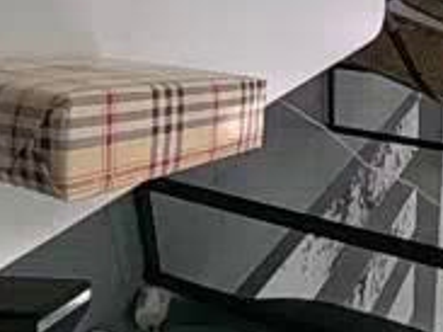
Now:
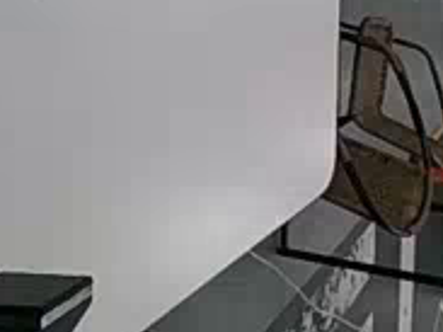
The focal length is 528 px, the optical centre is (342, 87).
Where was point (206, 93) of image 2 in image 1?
out of view
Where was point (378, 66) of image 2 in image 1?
out of view
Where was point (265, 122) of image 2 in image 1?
out of view
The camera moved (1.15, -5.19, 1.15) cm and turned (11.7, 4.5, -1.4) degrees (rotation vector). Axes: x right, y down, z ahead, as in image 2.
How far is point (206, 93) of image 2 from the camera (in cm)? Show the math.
In image 1: out of view, so can't triangulate
Depth by eye ≈ 39.9 cm
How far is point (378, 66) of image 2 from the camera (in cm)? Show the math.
In image 1: out of view, so can't triangulate
Depth by eye ≈ 200.1 cm
